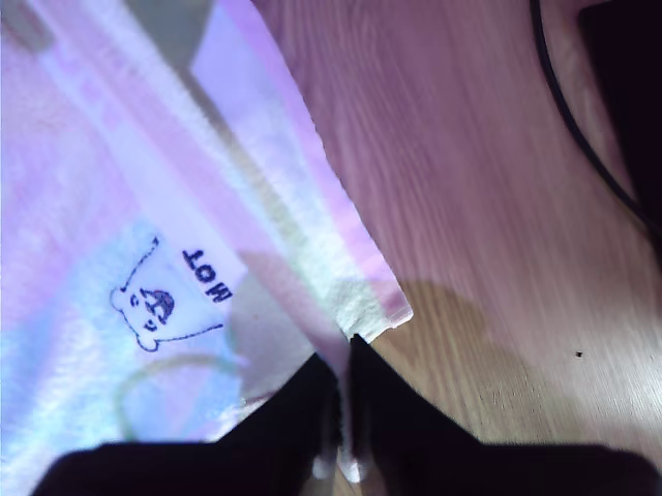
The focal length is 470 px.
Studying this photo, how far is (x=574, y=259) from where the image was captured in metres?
0.25

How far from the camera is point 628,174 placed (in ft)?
0.84

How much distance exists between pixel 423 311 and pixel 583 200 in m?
0.11

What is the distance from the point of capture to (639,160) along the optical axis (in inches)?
10.01

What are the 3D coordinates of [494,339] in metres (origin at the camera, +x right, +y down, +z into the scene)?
(0.077, 0.044, 0.231)

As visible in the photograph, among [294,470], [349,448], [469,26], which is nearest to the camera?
[294,470]

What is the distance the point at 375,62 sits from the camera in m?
0.22

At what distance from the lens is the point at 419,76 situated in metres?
0.23

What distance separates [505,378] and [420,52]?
0.17 meters

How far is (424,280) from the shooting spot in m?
0.22

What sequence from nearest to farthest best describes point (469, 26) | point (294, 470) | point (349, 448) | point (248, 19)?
point (294, 470) < point (349, 448) < point (248, 19) < point (469, 26)

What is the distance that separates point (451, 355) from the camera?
0.22 metres

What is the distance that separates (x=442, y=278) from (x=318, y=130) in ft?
0.30

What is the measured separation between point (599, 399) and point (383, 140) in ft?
0.57

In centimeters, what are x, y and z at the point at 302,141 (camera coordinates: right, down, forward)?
(-1.6, -4.9, 21.1)

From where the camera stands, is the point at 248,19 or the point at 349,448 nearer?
the point at 349,448

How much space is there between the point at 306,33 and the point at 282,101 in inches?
1.37

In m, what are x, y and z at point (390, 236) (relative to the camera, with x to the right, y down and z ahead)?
(0.025, -0.007, 0.219)

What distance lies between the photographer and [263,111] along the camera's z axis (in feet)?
0.68

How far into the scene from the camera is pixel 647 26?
0.26 m

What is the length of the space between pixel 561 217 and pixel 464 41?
10.3 cm

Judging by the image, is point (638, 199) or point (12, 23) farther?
point (638, 199)
